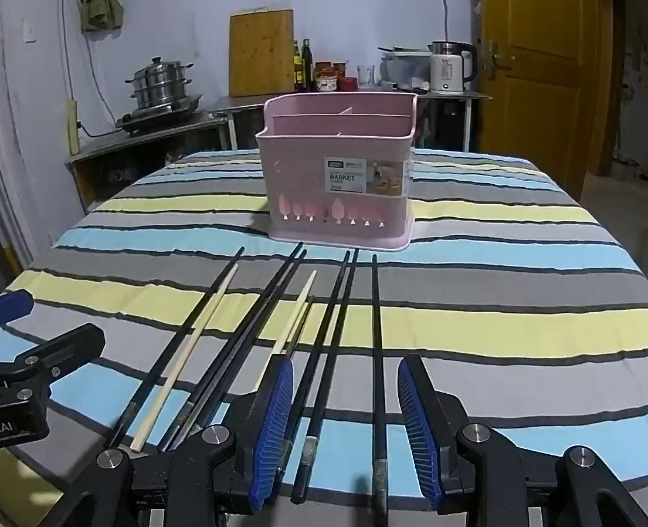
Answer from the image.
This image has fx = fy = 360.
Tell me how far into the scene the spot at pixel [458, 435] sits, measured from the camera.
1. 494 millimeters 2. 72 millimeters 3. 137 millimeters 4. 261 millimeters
2.
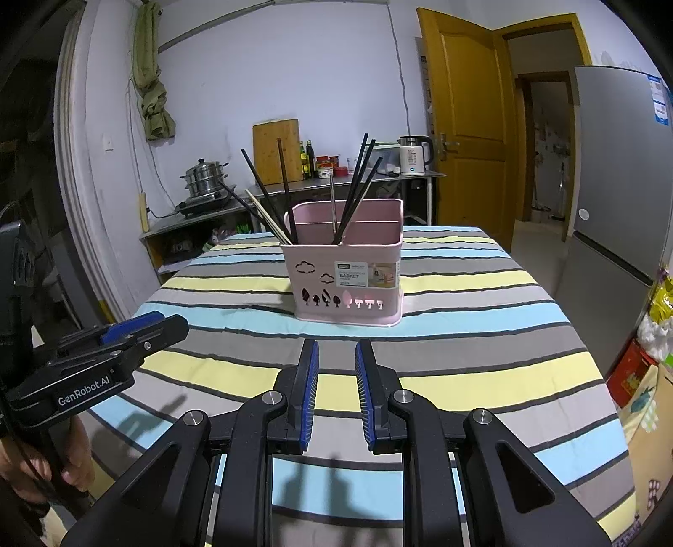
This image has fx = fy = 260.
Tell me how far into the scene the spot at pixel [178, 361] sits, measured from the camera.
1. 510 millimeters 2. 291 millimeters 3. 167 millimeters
2.
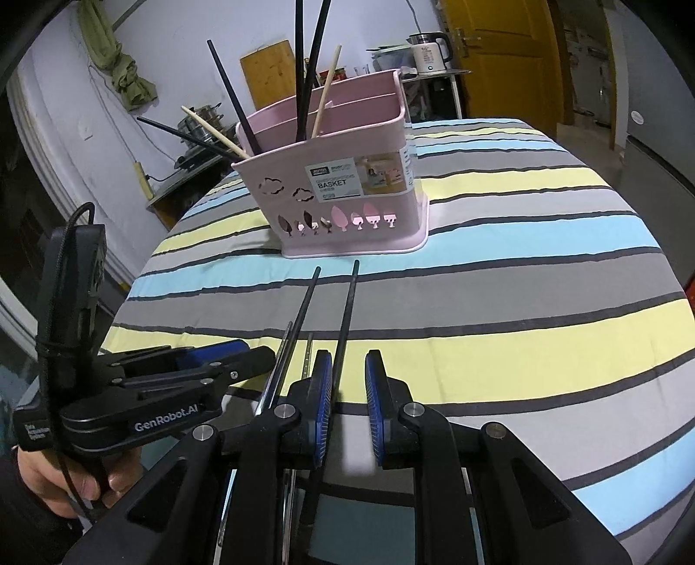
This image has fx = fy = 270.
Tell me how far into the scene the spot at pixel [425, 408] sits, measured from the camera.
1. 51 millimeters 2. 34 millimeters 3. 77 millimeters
3.
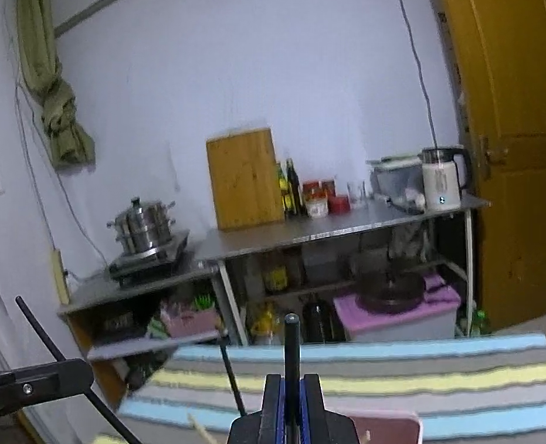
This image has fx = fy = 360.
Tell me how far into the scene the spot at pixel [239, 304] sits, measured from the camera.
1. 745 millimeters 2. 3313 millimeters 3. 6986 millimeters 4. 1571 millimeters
4.
